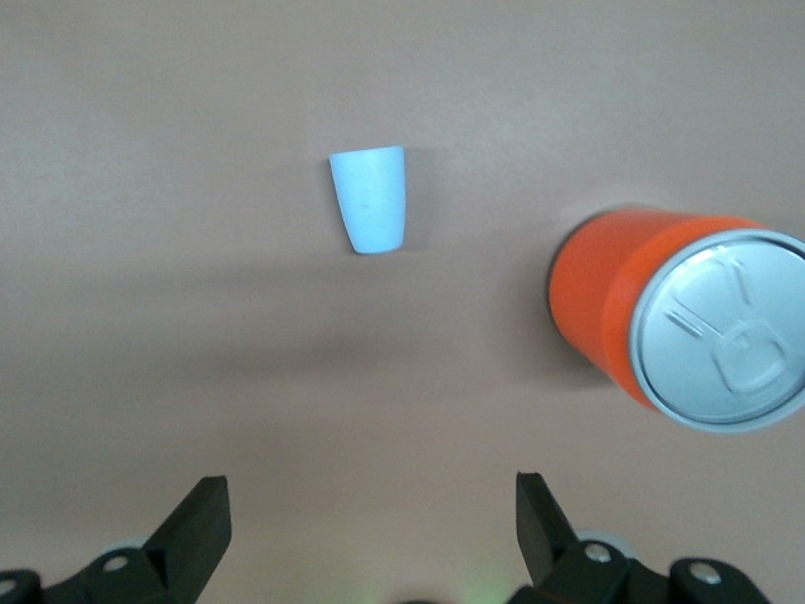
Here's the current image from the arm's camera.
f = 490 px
Quick check: is the cup at pixel (x=369, y=199) less than 30 millimetres wide? Return JSON.
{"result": false}
Would the can at pixel (x=629, y=316) have to shift to the right or to the left to be centred horizontally in the shot? Return JSON.
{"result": "left"}
If the cup at pixel (x=369, y=199) had to go to where the can at pixel (x=629, y=316) is, what would the move be in the camera's left/right, up/down and forward/back directions? (Unit: millimeters) Positive means right and down and forward. Return JSON.
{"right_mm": 213, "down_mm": 113, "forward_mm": -99}
